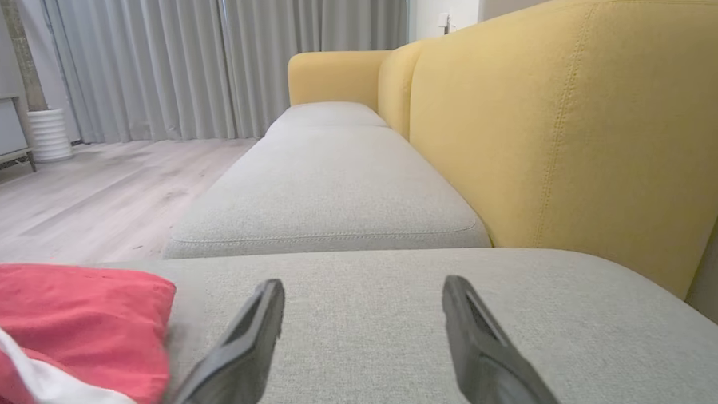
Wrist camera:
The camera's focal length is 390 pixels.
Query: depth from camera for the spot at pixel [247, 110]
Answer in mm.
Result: 3697 mm
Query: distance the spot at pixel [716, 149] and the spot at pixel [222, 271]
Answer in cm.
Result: 66.5 cm
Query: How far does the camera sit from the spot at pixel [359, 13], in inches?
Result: 139.3 in
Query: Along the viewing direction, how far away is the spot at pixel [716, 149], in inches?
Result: 21.3 in
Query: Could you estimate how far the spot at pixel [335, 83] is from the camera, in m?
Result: 2.798 m
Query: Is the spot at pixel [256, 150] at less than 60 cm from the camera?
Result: Nope
